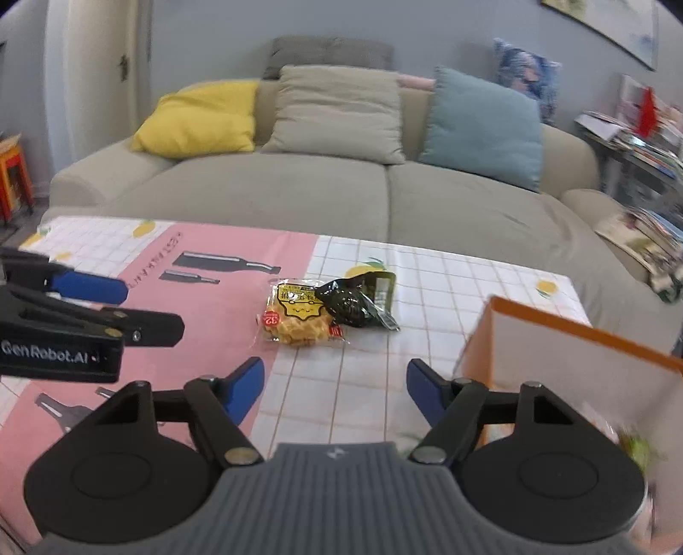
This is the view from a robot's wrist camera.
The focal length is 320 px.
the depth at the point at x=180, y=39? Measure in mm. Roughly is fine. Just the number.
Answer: 1077
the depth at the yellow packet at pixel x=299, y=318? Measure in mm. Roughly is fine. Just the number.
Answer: 346
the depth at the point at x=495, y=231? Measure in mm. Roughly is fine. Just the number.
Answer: 628
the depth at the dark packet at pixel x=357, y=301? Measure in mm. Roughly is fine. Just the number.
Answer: 355
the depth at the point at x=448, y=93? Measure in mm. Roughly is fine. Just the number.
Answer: 928
